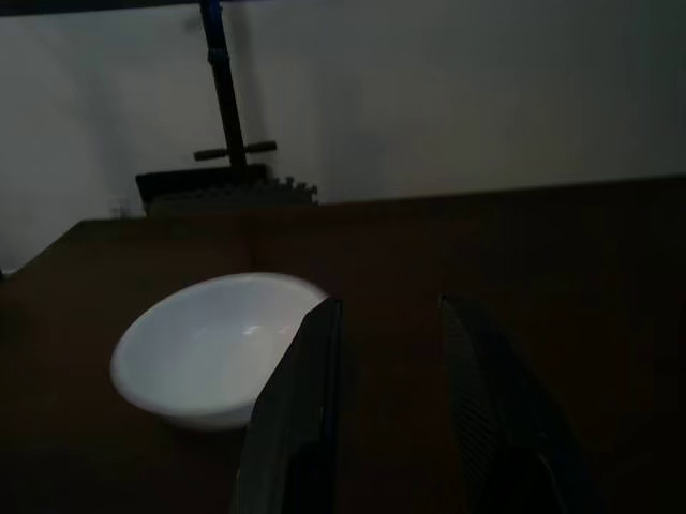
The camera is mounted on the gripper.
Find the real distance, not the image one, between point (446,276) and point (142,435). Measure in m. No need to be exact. 0.29 meters
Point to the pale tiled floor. no pale tiled floor in view
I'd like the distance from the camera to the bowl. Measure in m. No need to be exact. 0.33 meters
